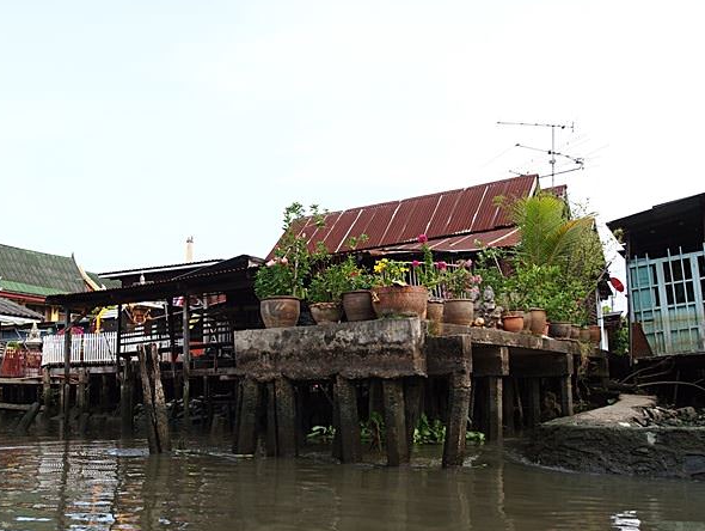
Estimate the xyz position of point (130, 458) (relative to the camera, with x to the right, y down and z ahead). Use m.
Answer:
(-2.98, 2.60, 9.92)

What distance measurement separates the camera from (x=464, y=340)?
7447 mm

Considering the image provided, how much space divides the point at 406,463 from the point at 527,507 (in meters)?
2.23

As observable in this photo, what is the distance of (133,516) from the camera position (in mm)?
5369

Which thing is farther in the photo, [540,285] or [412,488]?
[540,285]

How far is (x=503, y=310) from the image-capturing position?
9629 millimetres

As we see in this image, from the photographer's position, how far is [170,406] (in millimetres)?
18300

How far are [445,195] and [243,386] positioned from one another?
13.6 metres

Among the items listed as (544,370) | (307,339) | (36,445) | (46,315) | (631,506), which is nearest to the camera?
(631,506)

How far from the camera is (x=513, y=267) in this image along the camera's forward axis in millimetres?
14911

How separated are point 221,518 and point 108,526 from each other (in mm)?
767

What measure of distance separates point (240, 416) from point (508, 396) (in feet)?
14.5

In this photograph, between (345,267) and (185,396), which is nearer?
(345,267)

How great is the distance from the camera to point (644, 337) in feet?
43.1

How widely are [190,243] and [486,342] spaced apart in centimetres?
2424

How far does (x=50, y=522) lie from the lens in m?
5.24

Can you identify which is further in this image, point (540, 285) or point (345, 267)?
point (540, 285)

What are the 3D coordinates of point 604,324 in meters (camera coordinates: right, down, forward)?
(6.78, 1.61, 20.39)

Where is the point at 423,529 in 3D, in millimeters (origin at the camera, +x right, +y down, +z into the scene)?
(449, 1667, 4702)

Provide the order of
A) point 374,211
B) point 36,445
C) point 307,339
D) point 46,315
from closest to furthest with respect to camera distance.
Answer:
1. point 307,339
2. point 36,445
3. point 374,211
4. point 46,315

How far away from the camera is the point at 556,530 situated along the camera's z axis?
466 centimetres

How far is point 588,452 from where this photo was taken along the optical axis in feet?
24.1

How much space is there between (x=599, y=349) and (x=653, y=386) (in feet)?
3.94
